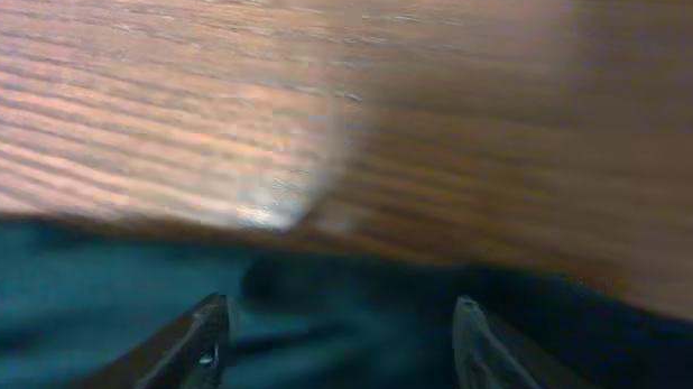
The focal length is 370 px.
Weighing point (43,72) against point (684,172) for camera distance, the nearer is point (684,172).
A string stretched from point (225,117) to the table seen at (321,102) would measure 0.032 m.
As far as I can tell, the table seen at (321,102) is 0.111 m from the camera.
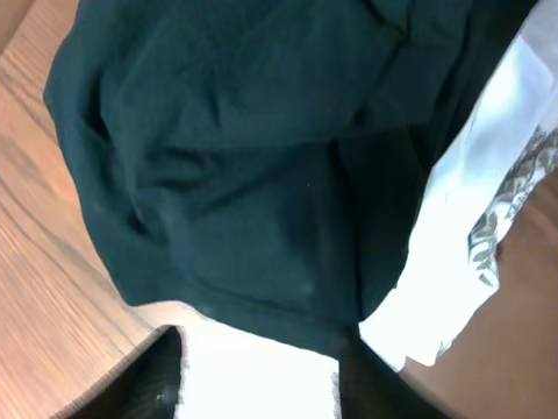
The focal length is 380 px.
Weighing point (144,380) against point (352,267) for camera distance, the nearer is point (144,380).
A string stretched from the black garment seen at (226,175) to point (494,162) would measure 0.143 m.
As far as I can tell, the black garment seen at (226,175) is 0.144 m from the camera.
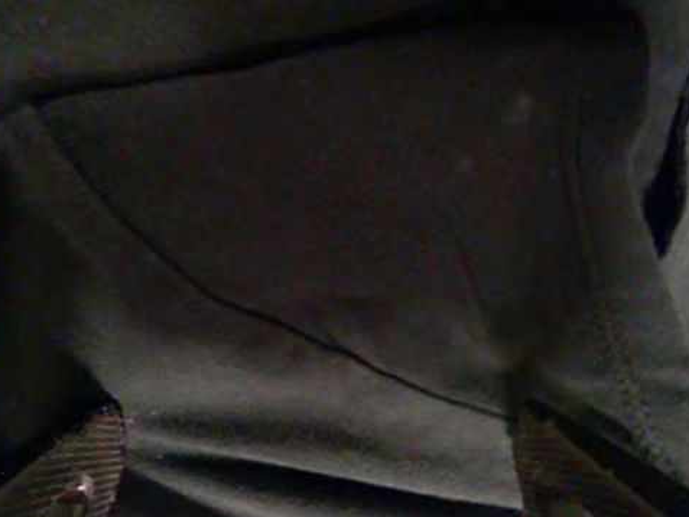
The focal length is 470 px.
A string stretched from point (608,52) to the black fabric seen at (319,228) would measure 0.060 m.
As far as I can tell, the black fabric seen at (319,228) is 0.087 m from the camera.
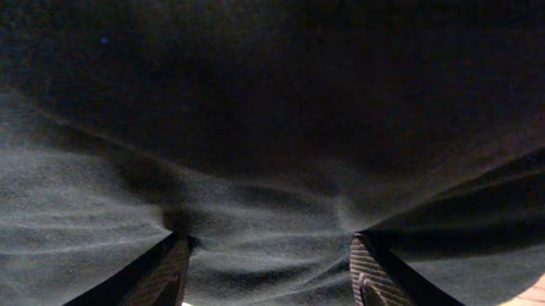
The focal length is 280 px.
A string stretched from the dark fabric seen at (272,127) to point (450,206) would measure 0.067 m.
As far as I can tell, point (183,133) is 0.071 m from the camera.
